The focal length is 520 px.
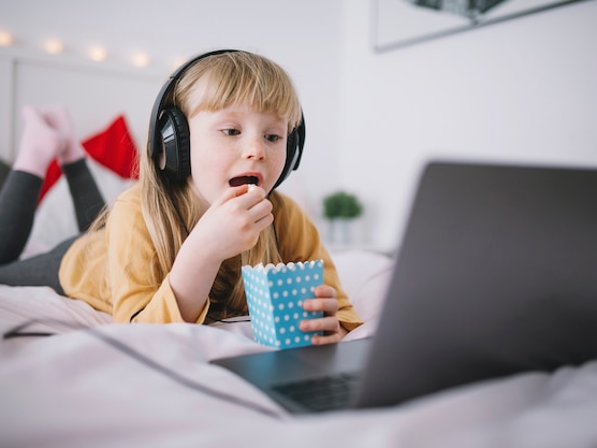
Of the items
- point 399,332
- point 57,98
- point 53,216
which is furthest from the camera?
point 57,98

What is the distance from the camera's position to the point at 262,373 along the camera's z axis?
1.80 ft

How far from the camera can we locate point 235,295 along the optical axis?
1.05m

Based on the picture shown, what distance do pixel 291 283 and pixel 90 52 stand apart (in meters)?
1.95

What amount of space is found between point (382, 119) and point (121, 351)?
2.40 m

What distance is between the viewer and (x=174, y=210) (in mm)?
1016

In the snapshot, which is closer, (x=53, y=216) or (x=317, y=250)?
(x=317, y=250)

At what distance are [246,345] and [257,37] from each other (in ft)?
7.67

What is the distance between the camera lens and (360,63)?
289cm

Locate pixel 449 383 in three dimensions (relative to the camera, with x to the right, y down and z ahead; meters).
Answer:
(0.13, 0.14, 0.46)

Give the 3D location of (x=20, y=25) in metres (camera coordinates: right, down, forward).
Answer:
(-1.12, -0.80, 2.10)

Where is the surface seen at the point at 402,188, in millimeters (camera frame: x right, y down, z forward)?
(515, -176, 2597)

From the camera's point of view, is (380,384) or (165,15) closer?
(380,384)

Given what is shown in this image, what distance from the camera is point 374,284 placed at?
121 cm

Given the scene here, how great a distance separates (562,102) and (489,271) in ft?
5.78

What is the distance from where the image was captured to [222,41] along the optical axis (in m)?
2.61

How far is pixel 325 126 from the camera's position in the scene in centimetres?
297

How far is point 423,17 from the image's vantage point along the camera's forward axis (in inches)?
95.0

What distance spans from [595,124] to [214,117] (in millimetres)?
1499

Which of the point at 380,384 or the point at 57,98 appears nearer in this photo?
the point at 380,384

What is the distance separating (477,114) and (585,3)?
551mm

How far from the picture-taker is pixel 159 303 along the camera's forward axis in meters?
0.80

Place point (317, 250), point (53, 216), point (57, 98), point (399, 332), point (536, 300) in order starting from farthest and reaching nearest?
point (57, 98), point (53, 216), point (317, 250), point (536, 300), point (399, 332)
